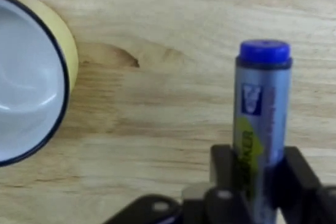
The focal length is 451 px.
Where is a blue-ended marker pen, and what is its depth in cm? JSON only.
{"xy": [261, 132], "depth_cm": 15.4}
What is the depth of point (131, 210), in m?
0.12
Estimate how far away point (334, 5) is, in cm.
32.2
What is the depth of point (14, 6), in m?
0.23
